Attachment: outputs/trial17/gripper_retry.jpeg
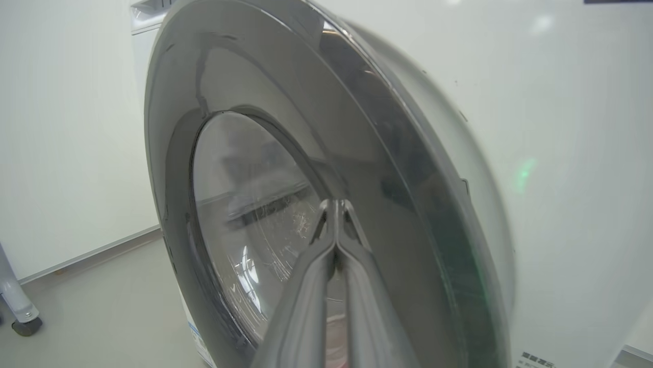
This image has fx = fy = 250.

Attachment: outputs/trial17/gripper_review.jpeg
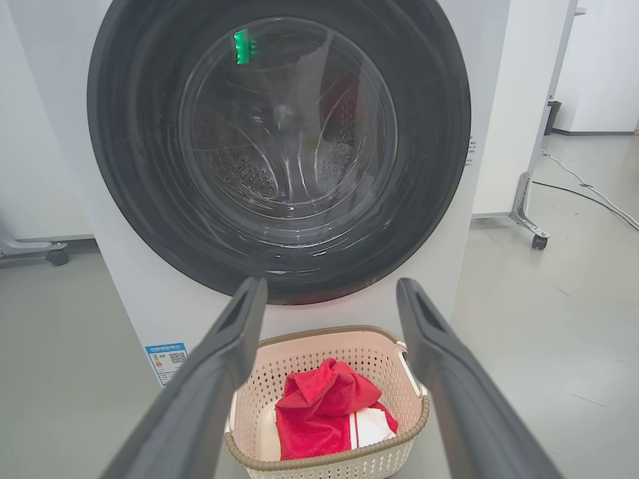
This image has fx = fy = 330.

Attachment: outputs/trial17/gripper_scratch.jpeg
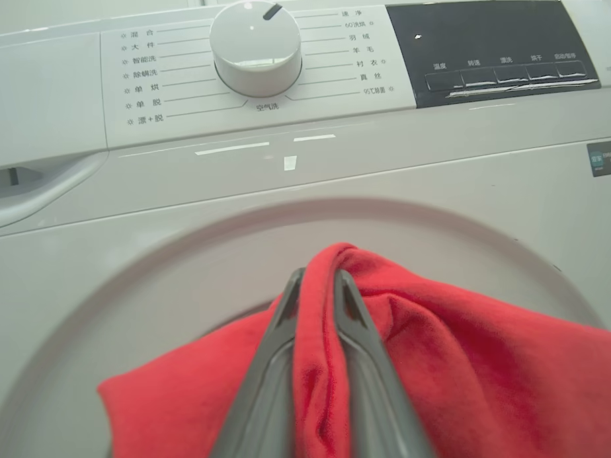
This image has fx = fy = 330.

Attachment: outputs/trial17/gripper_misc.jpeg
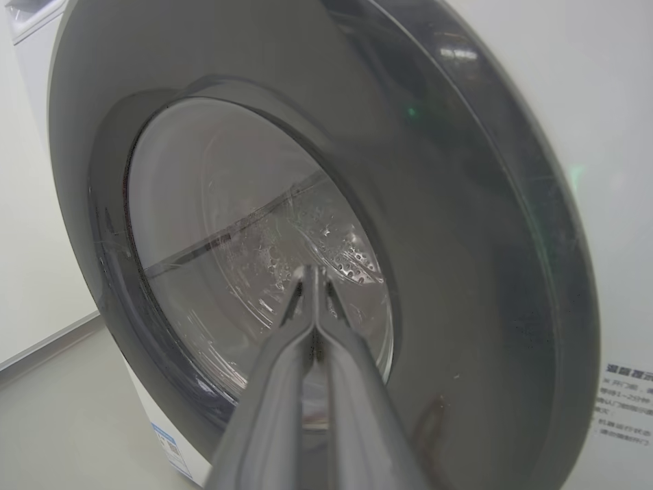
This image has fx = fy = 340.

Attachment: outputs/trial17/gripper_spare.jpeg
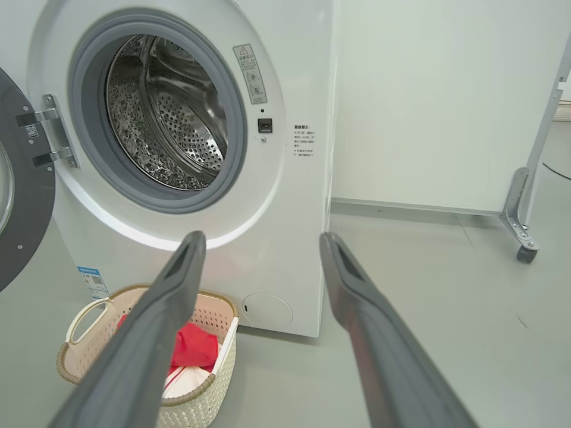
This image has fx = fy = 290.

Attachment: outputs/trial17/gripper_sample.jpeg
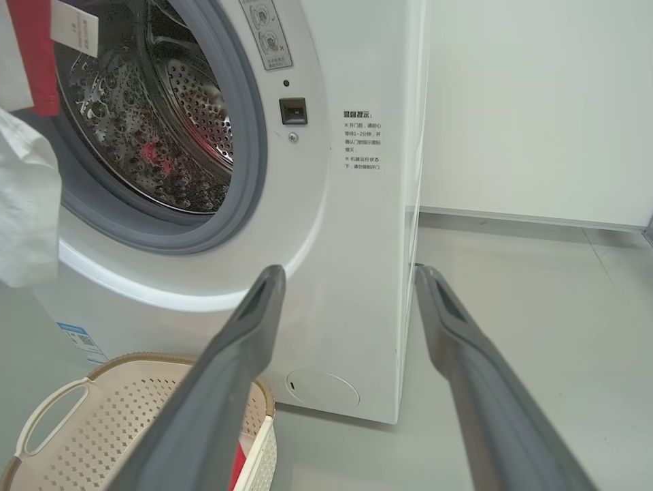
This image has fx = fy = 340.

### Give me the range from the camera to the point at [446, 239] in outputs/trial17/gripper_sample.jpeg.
857mm

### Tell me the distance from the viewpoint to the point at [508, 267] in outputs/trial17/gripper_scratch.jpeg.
190mm

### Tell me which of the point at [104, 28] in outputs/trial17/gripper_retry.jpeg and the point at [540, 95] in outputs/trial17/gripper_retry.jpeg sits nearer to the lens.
the point at [540, 95] in outputs/trial17/gripper_retry.jpeg

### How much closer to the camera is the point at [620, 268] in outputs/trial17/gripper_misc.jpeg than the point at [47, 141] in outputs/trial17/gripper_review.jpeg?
816mm

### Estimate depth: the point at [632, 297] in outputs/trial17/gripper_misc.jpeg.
123mm

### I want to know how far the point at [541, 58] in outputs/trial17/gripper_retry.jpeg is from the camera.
101mm

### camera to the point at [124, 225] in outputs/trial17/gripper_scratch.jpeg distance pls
177mm

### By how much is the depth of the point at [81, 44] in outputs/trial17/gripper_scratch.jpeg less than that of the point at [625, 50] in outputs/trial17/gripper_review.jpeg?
2132mm

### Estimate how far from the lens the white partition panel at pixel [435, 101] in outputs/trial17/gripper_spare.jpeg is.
824mm

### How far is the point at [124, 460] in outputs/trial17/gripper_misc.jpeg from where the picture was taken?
574mm

